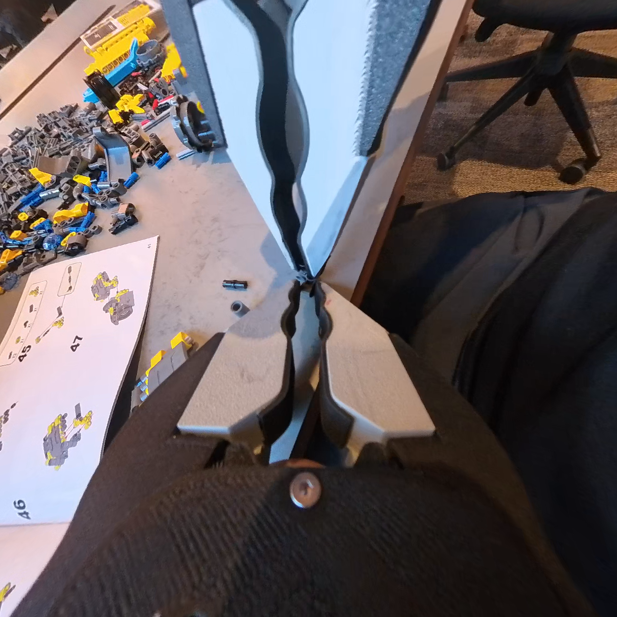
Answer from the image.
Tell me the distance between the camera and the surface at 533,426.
118 millimetres

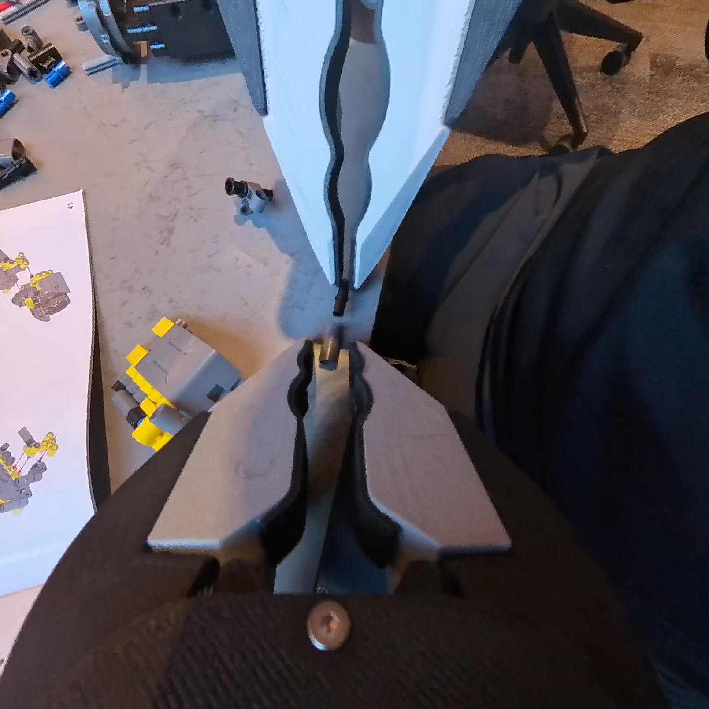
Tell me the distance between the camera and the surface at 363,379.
107 millimetres

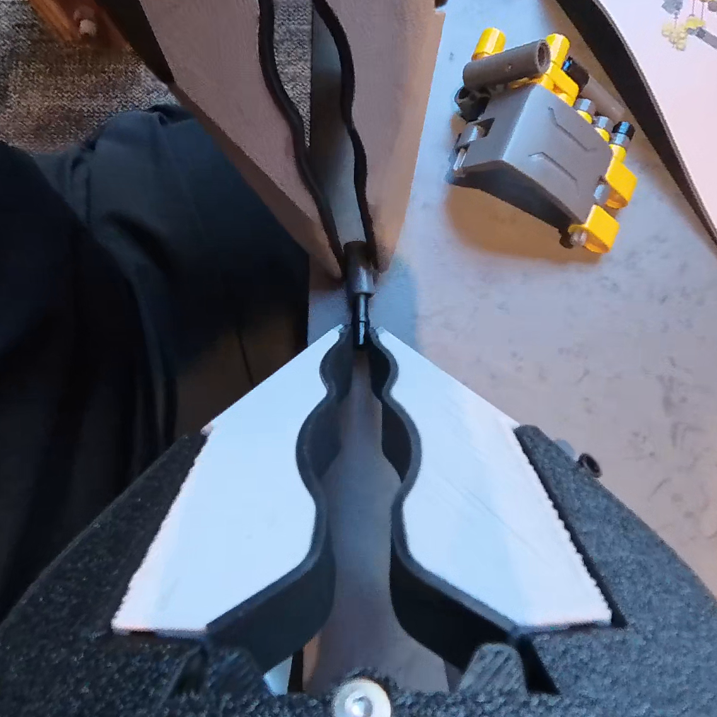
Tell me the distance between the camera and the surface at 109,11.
111 millimetres

